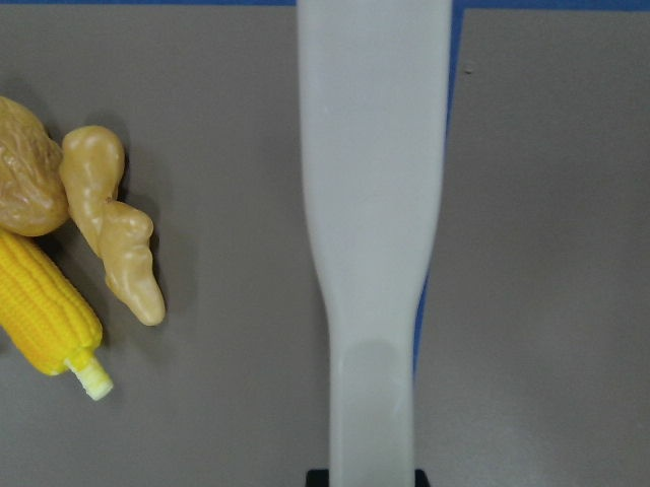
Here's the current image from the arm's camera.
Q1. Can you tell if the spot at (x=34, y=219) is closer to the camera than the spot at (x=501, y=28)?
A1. no

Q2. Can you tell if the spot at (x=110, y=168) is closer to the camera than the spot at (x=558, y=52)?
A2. no

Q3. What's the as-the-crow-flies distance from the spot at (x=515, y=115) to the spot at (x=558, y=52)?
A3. 3.7 cm

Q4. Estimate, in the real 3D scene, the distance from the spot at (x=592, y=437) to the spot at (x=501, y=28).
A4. 23.6 cm

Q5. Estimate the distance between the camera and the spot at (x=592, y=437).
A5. 27.1 cm

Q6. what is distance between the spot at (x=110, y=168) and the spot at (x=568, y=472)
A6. 34.0 cm

